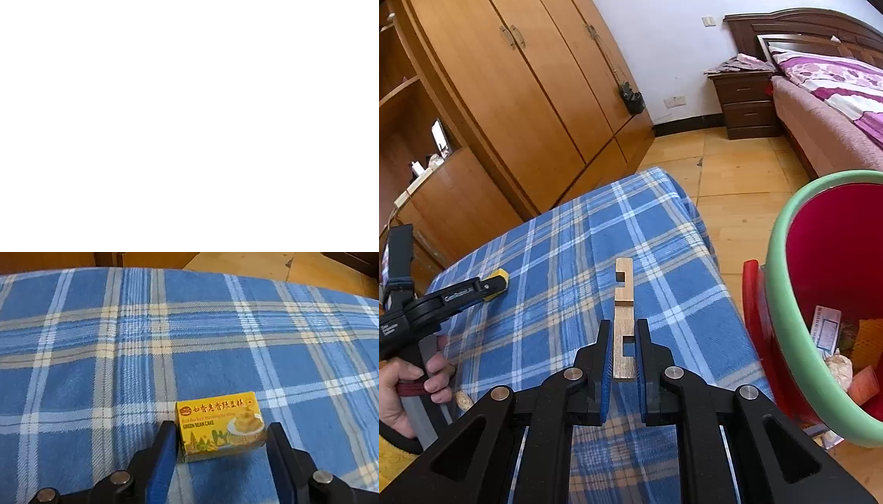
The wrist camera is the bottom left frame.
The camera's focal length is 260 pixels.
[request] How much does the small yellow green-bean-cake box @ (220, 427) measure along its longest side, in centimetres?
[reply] About 3.9 cm
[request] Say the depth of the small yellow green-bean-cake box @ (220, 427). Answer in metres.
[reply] About 0.114 m
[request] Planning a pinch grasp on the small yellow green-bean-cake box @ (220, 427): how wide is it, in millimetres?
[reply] About 27 mm
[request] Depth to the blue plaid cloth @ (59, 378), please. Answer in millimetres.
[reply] About 137 mm
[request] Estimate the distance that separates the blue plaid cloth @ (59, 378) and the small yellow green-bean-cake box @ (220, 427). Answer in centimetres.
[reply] About 10.4 cm
